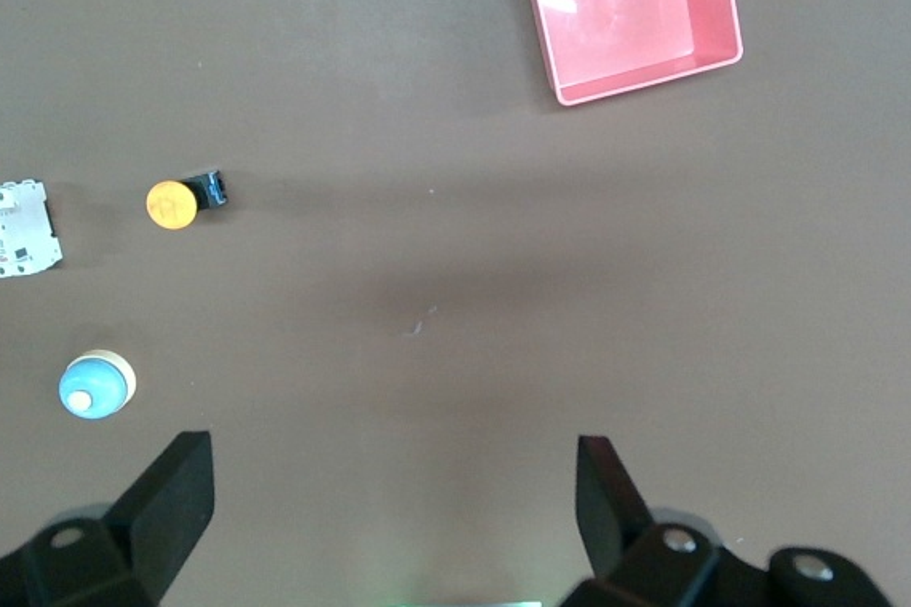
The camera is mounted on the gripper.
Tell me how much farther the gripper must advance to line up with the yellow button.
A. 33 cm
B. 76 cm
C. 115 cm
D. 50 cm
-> A
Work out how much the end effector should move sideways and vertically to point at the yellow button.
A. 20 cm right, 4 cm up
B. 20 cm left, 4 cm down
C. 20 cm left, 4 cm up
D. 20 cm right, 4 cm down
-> C
